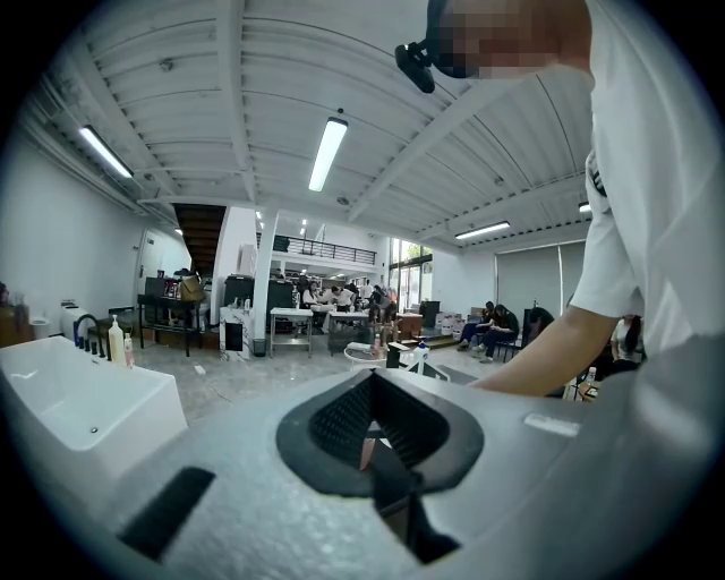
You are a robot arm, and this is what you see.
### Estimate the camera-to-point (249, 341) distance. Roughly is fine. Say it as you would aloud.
Two hundred thirty-five centimetres

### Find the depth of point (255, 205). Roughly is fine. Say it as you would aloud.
Two hundred seventy-five centimetres

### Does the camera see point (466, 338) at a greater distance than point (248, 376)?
Yes

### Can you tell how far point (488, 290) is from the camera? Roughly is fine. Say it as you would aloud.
Four hundred twenty-two centimetres

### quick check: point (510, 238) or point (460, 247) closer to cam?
Point (510, 238)

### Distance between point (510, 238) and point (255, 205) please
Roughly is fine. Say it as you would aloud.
Six hundred three centimetres

